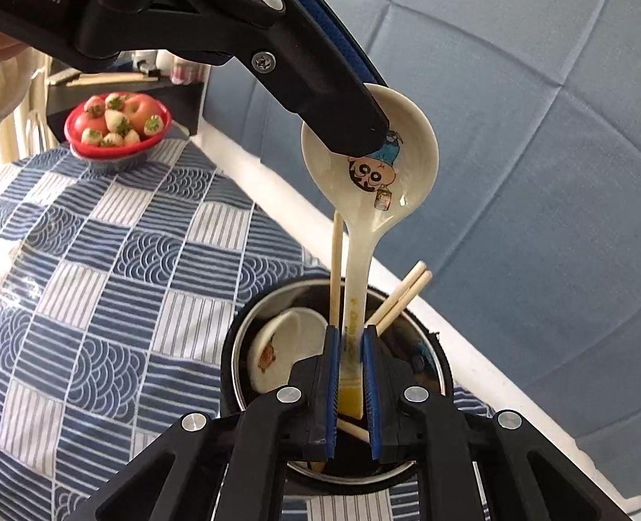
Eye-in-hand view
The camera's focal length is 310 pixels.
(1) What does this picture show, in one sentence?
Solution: Black gripper jaws are positioned around a cream spoon with a cartoon face, above a round container of utensils on a patterned tablecloth.
(2) How far does the camera sit from the round metal utensil holder at column 255, row 321? Use cm.
Solution: approx. 12.9 cm
(3) Determine the distance from the grey-blue padded panel at column 571, row 126 to the round metal utensil holder at column 255, row 321. Use cm.
Solution: approx. 29.9 cm
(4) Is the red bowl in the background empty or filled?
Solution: Filled
(5) In this picture, how far from the camera is the blue-and-white patterned tablecloth at column 95, row 276? Use cm.
Solution: approx. 27.1 cm
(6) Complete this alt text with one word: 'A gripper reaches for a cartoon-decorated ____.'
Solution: Spoon
(7) Could you work out the distance between the blue-and-white patterned tablecloth at column 95, row 276 and the spot at pixel column 514, row 86? Use cm.
Solution: approx. 46.8 cm
